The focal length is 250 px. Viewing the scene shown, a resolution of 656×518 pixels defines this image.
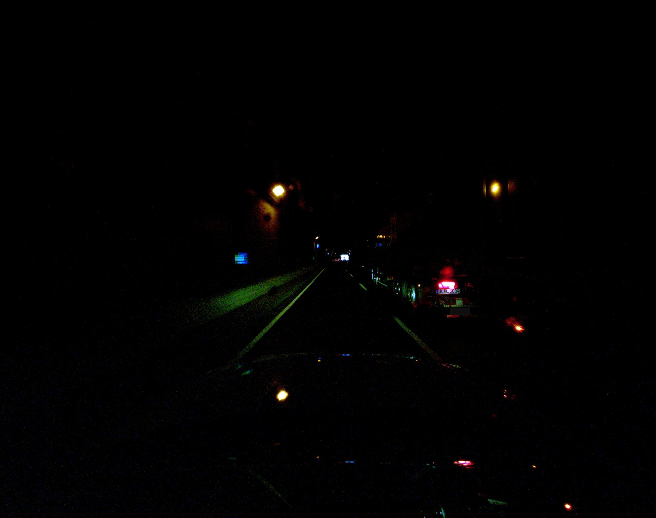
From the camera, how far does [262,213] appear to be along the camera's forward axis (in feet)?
30.0

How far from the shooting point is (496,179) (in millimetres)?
3236

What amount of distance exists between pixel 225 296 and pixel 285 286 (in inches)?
249

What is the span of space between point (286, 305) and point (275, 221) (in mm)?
4519

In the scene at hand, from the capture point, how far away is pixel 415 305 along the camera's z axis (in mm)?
6911

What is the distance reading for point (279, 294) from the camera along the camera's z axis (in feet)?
31.6

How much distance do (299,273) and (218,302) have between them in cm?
1302

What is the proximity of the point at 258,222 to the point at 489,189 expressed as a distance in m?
7.13

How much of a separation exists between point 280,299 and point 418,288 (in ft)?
15.6

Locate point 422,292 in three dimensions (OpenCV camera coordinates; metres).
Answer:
(2.38, 0.91, 6.51)

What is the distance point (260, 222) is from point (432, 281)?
6.17 m

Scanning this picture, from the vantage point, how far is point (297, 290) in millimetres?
12017

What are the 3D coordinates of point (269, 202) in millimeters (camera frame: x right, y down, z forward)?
(-2611, -2278, 10245)

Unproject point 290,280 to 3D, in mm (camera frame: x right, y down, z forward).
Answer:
(-2558, 1405, 15084)

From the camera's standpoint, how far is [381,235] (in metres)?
11.1

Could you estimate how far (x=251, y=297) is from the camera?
26.2 ft

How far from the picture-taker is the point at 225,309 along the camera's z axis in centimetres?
607

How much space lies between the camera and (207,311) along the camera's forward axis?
520 cm
